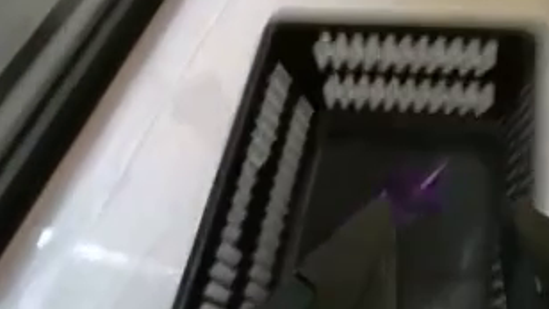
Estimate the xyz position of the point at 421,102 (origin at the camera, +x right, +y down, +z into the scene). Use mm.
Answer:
(65, -23, 249)

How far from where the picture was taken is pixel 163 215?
278 millimetres

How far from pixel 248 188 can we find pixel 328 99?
0.212 ft

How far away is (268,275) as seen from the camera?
0.23 m

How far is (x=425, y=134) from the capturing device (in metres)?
0.25

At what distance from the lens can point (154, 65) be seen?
0.33 metres

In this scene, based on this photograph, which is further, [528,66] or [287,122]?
[287,122]

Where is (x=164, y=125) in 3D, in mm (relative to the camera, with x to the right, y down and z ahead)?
(-52, -14, 303)

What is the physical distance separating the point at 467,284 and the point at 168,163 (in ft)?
0.50

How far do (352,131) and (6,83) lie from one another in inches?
62.52

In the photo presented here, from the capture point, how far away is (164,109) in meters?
0.31

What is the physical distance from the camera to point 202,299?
19.9cm

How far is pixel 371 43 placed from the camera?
23.3cm

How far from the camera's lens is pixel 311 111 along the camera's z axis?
26.5cm

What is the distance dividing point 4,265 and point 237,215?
5.16 inches

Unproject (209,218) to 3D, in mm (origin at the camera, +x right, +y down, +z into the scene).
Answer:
(-20, 21, 204)

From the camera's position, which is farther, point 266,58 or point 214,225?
point 266,58

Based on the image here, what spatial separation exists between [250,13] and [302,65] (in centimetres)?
8.7

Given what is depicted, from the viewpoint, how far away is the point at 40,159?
0.997 ft

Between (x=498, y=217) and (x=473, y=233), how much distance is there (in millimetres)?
12

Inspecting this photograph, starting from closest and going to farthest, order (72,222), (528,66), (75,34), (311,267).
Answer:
(311,267) < (528,66) < (72,222) < (75,34)

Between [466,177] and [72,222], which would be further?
[72,222]

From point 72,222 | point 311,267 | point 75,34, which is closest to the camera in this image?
point 311,267
